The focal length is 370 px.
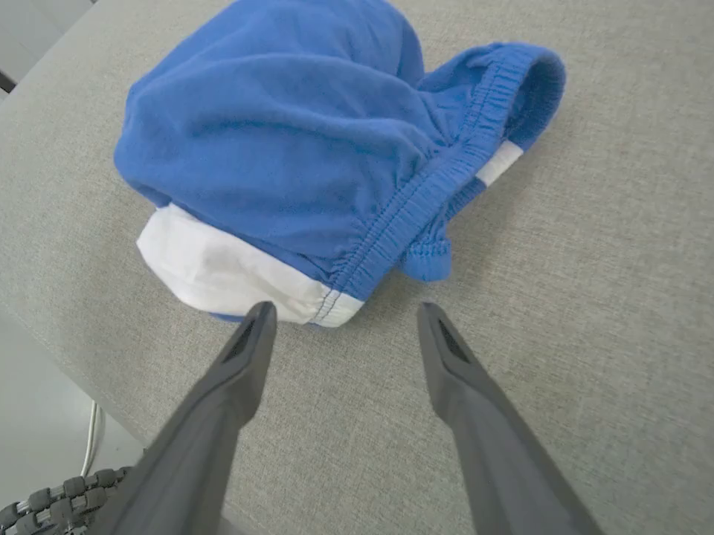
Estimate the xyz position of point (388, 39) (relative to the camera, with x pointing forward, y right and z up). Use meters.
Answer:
(0.159, 0.014, 0.100)

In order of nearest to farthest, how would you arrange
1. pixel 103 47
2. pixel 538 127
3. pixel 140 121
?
pixel 140 121 → pixel 538 127 → pixel 103 47

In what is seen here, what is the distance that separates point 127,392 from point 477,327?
0.687 ft

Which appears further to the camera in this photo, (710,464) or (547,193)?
(547,193)

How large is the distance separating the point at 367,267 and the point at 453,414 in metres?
0.069

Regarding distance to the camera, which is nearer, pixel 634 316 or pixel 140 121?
pixel 140 121

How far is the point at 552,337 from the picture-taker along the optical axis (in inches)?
6.20

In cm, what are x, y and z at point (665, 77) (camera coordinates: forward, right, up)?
(19.4, 16.7, 10.3)

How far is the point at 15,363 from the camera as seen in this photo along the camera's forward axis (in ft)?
2.458

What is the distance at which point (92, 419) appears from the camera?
63.6cm

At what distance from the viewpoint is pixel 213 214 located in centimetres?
13.0

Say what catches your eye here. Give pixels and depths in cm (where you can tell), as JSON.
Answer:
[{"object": "small white label", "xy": [497, 163]}, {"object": "white cable", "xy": [91, 435]}, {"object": "gathered waistband", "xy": [439, 186], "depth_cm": 13.7}]

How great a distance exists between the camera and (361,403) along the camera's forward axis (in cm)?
17.3

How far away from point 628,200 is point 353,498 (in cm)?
18.7

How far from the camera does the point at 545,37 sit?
0.737 ft

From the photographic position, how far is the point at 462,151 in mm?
147

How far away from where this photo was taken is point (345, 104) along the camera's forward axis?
0.433 feet

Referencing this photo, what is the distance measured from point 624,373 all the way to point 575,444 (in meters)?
0.035
